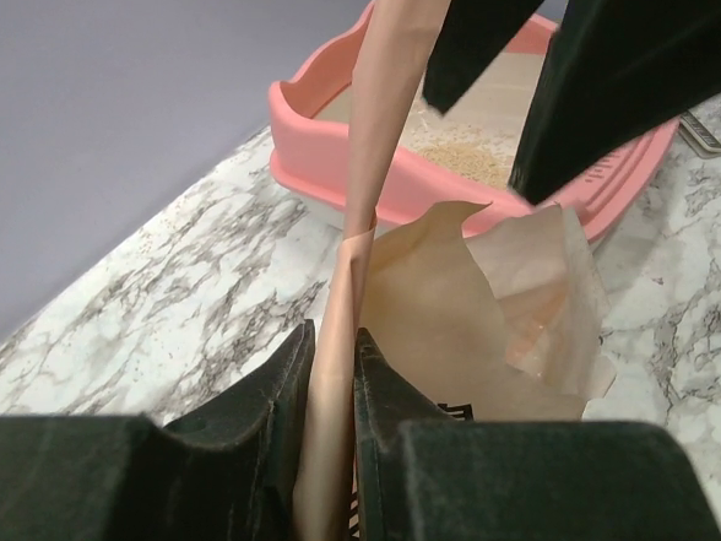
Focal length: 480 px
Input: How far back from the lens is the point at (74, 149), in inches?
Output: The camera is 23.3 in from the point at (74, 149).
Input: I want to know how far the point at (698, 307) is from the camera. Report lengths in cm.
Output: 37.4 cm, roughly.
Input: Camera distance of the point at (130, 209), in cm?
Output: Roughly 67.0 cm.
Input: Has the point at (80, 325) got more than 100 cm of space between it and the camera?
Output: No
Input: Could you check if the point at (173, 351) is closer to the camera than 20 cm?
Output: No
